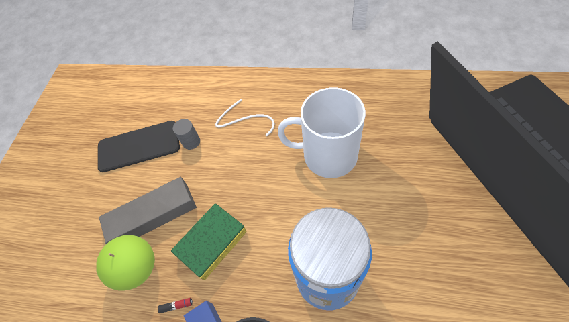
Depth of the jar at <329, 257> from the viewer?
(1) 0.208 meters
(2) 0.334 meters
2
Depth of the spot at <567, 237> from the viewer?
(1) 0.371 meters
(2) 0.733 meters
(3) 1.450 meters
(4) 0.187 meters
1
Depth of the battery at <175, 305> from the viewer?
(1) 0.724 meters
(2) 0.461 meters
2
